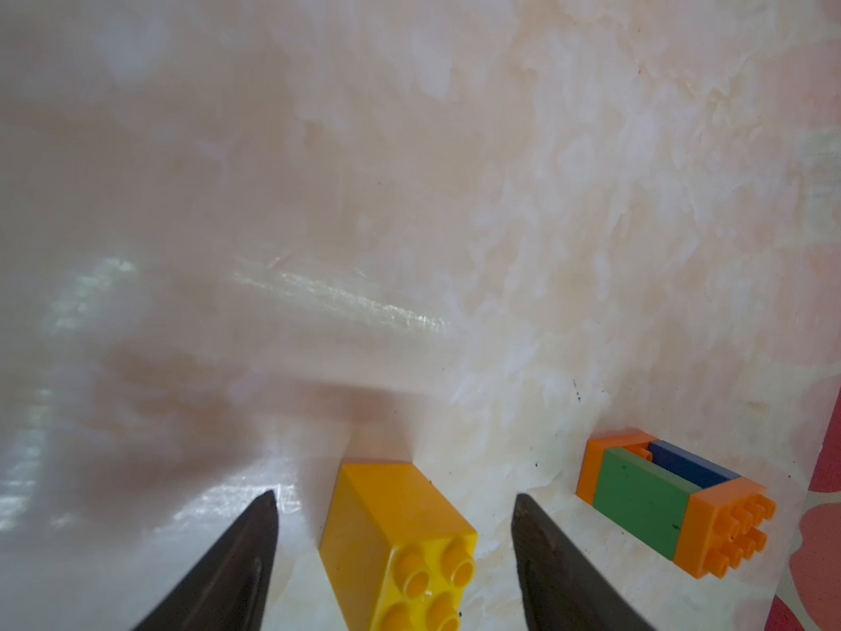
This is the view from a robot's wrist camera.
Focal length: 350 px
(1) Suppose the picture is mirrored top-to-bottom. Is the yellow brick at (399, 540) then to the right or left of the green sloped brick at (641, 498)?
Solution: left
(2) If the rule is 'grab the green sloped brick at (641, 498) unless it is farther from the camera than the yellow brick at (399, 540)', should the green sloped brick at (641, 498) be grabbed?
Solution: no
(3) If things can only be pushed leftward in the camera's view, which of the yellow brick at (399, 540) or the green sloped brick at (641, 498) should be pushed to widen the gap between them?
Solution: the yellow brick
